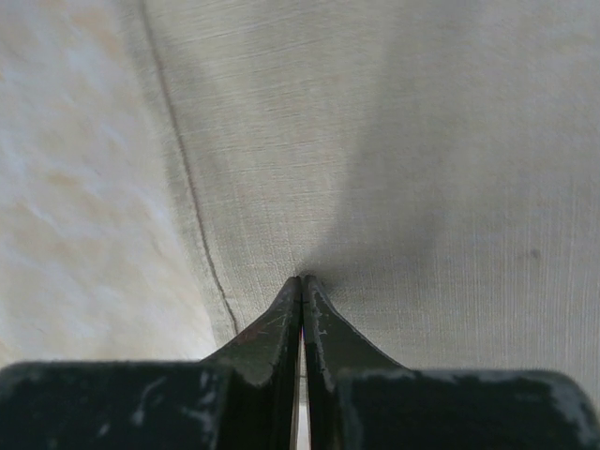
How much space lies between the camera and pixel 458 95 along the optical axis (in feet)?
0.359

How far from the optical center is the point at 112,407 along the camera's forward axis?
0.103ft

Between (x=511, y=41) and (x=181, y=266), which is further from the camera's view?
(x=181, y=266)

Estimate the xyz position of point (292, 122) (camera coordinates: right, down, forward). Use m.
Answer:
(-0.002, -0.033, 0.130)

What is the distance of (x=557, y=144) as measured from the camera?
0.105 metres

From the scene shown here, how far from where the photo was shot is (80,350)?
223 mm

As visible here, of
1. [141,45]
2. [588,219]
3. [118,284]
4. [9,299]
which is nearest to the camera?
[588,219]

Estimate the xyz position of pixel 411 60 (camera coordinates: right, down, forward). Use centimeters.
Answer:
(3.1, -4.5, 11.1)

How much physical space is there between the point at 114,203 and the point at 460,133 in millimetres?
137

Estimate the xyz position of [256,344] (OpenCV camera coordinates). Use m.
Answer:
(-0.009, 0.025, 0.084)

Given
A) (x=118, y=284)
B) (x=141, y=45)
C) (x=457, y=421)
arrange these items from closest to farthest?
(x=457, y=421), (x=141, y=45), (x=118, y=284)

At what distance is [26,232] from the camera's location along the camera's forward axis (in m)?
0.200

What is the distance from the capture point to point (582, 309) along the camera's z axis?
119 mm

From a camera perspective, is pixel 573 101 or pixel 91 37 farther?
pixel 91 37

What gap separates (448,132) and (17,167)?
0.183 m

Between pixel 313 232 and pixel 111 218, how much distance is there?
9.3 cm

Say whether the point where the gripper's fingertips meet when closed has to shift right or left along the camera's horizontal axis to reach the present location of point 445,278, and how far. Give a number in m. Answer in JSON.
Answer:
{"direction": "right", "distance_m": 0.047}

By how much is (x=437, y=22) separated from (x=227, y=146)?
0.250 ft

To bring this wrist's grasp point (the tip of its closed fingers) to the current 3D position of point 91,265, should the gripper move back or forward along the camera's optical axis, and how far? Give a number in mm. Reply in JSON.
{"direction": "forward", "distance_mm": 44}

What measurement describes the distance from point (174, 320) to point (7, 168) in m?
0.103

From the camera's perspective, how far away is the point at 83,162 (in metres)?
0.169

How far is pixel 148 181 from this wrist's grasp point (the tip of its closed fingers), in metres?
0.073

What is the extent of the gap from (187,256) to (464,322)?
0.109 m

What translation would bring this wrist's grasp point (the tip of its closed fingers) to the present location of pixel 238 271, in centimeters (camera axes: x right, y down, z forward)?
(-2.6, -0.3, 1.2)

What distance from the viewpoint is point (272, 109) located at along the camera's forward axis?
0.429 ft

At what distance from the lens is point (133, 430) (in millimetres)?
30
